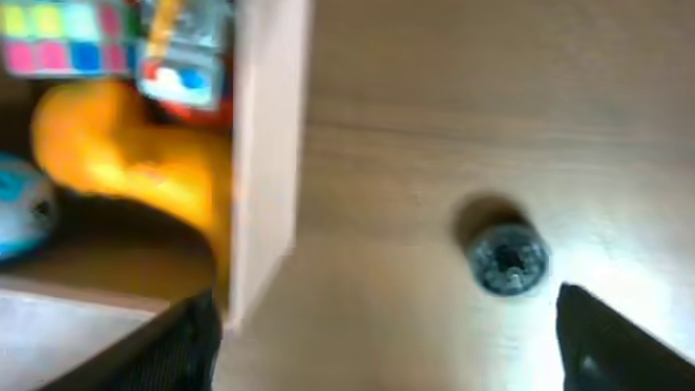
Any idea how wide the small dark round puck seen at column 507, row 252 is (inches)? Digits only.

1.9

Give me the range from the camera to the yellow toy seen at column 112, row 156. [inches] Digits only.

9.2

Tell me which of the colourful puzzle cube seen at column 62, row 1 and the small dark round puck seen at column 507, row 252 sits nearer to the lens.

colourful puzzle cube

